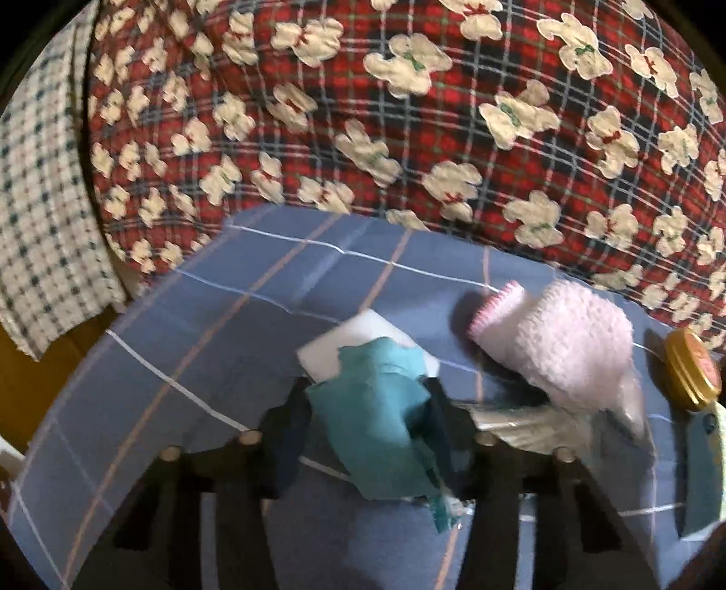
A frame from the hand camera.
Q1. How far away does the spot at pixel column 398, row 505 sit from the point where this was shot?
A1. 11 centimeters

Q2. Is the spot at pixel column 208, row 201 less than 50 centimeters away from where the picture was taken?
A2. Yes

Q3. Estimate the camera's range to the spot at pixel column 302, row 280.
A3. 23 centimeters

